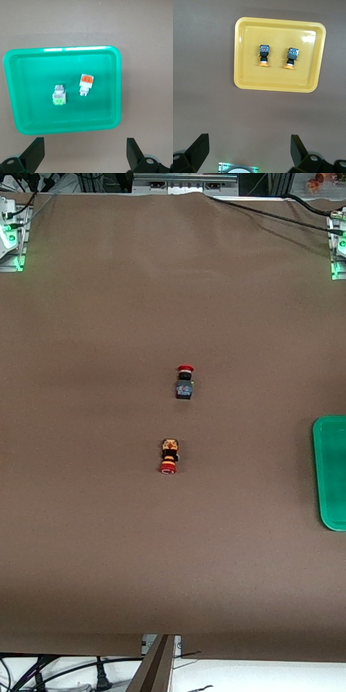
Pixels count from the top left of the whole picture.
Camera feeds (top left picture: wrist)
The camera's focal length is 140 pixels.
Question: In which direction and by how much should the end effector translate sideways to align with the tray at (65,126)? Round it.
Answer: Left by 9 cm

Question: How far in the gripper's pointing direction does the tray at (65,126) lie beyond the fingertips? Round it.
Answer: 28 cm

